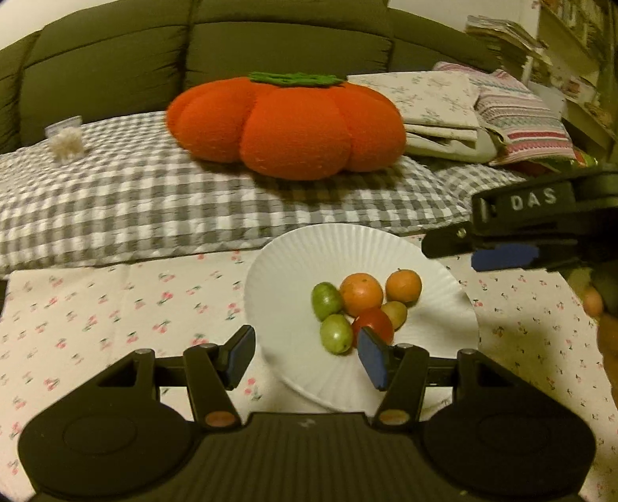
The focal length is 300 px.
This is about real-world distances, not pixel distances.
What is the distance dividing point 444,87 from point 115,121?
0.780 meters

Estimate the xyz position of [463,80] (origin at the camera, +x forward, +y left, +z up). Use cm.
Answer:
(54.3, -36.5, 40.8)

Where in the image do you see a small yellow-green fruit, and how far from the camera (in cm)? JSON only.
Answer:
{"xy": [395, 313], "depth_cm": 25.2}

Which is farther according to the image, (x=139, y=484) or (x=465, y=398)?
(x=465, y=398)

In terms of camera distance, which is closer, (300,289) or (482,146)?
(300,289)

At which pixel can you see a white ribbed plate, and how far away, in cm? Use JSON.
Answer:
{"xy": [295, 270], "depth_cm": 27.9}

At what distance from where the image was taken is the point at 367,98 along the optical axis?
37.0cm

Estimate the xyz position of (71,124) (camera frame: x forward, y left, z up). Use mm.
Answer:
(359, 419, 230)

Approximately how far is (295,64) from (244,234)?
0.612m

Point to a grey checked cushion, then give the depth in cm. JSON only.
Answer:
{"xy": [152, 202], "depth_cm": 30.6}

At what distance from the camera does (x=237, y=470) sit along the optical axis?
0.043 meters

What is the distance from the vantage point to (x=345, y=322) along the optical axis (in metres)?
0.228

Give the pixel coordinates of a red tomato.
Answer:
(375, 323)

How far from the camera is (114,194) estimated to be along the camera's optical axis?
0.980ft

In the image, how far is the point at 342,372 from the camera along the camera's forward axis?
0.684 ft

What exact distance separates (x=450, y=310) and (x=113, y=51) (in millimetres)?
951

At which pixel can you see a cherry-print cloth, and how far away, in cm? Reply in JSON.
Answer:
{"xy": [112, 313], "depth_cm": 24.4}

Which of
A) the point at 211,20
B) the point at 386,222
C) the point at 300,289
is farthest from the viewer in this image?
the point at 211,20

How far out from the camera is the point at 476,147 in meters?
0.518

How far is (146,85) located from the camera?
24.02 inches

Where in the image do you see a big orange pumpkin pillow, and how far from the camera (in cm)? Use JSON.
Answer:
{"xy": [287, 127], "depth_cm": 30.3}

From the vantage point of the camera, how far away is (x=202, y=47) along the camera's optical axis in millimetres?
635

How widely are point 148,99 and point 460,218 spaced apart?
77.6cm
